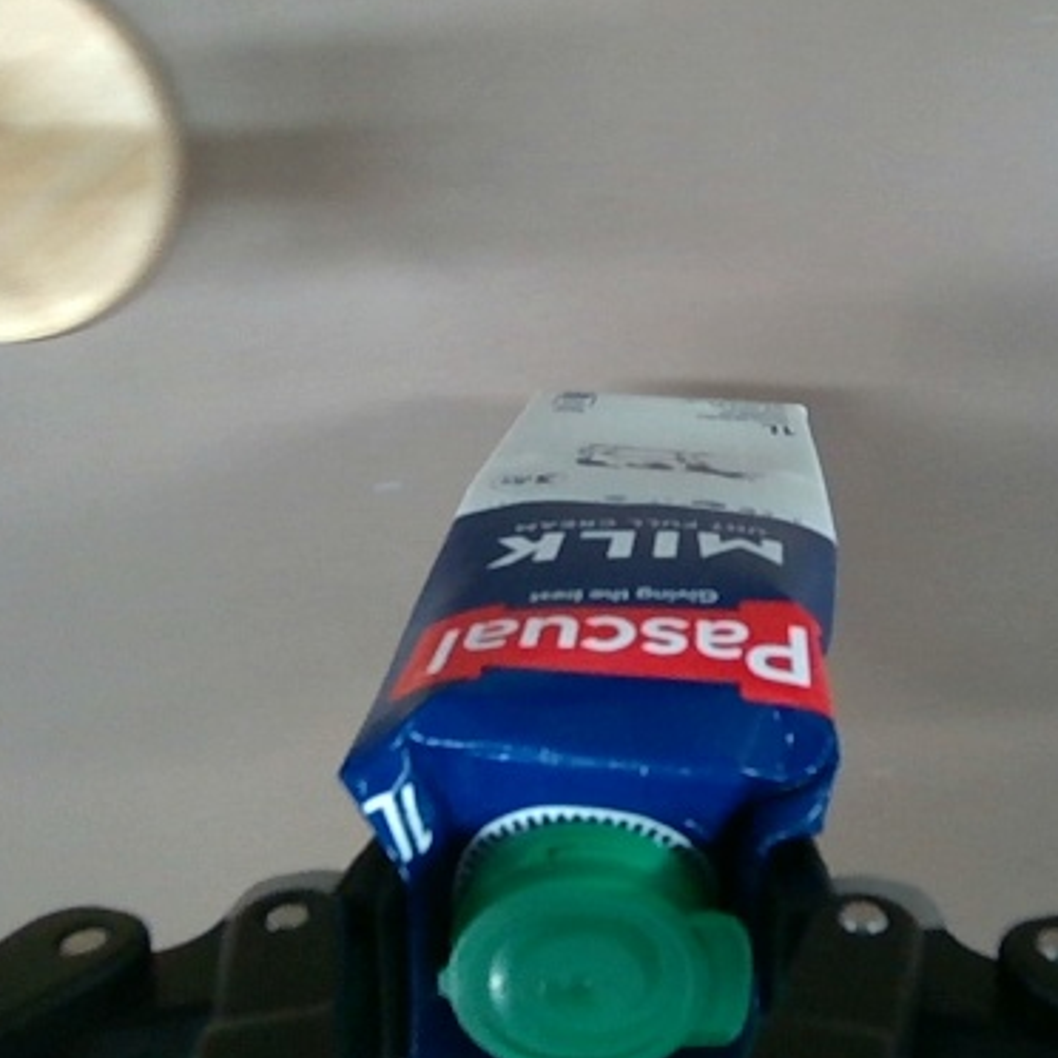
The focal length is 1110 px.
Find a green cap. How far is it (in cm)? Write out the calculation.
Location: (590, 962)
Edge pixels: (450, 951), (749, 951)
Span in pixels = 749 − 450 = 299 px
Real span ≈ 3.4 cm
Depth = focal length × real span ÷ span in pixels = 1110 × 3.4 ÷ 299 = 12.6 cm
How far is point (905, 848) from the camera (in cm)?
41.7
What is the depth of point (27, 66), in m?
0.36
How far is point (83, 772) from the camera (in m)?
0.41
